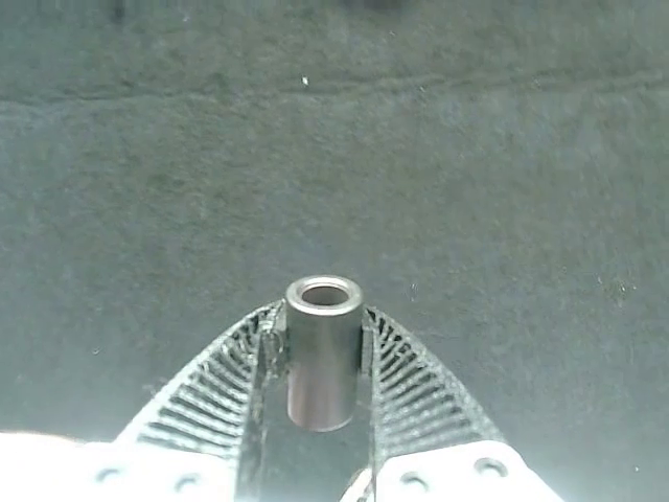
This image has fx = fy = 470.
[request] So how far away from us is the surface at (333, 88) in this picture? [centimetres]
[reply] About 27.6 centimetres.
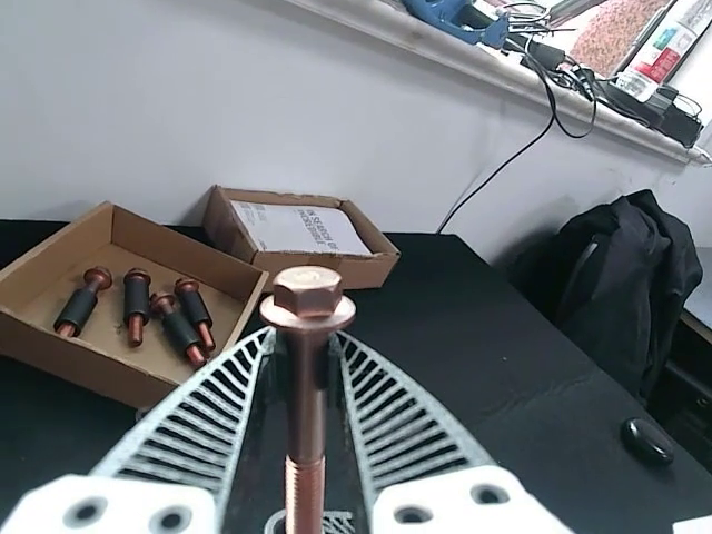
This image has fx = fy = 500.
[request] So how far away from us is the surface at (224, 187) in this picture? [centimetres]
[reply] About 59.7 centimetres.
